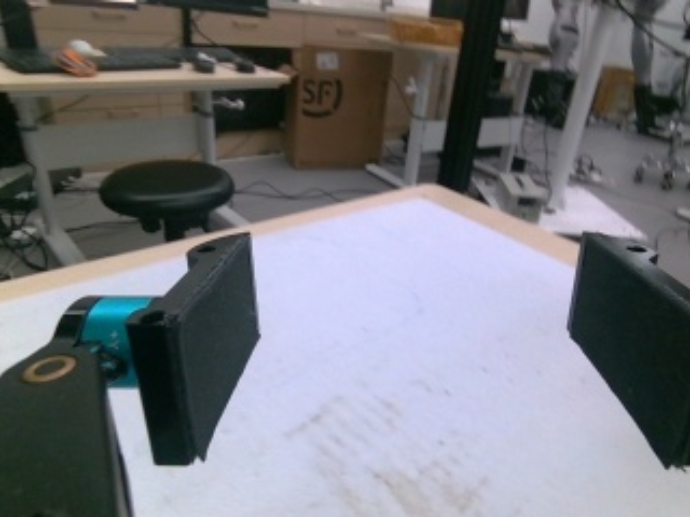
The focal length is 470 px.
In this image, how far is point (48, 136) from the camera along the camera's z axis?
1.604m

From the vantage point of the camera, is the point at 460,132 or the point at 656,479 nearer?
the point at 656,479

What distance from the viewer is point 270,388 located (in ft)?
1.051

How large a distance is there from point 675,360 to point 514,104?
2.954 metres

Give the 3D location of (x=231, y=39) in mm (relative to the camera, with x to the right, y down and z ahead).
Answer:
(-600, -1167, 2527)

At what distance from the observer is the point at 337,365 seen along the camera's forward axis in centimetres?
34.4

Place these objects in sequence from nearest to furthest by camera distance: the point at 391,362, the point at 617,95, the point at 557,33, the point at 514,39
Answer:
the point at 391,362
the point at 557,33
the point at 514,39
the point at 617,95

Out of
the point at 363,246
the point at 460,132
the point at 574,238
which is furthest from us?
the point at 574,238

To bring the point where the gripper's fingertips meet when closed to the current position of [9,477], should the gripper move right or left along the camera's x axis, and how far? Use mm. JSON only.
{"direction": "left", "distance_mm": 51}

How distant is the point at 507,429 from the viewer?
301mm

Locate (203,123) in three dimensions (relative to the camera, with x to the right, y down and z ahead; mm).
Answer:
(-551, -529, 1870)

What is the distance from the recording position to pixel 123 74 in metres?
1.350

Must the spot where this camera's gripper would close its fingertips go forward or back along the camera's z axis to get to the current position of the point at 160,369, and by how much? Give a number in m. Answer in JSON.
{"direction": "back", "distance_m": 0.038}

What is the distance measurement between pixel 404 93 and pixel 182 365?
2.822m

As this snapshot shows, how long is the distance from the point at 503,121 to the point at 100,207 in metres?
2.100

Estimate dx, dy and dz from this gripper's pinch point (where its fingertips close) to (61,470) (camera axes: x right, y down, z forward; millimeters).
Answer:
(-46, 20, -60)

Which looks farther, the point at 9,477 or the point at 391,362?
the point at 391,362

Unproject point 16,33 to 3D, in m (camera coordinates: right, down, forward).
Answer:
(-0.985, -0.677, 1.459)

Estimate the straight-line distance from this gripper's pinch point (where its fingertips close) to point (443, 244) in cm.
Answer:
43.6

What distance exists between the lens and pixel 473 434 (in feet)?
0.969

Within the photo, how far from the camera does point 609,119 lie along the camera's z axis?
4725mm

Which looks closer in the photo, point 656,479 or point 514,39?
point 656,479

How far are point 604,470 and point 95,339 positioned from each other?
0.303 meters

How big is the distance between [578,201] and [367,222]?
2.191 meters

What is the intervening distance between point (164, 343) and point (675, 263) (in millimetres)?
2410

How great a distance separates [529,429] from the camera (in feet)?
0.990

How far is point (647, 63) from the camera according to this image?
6.891ft
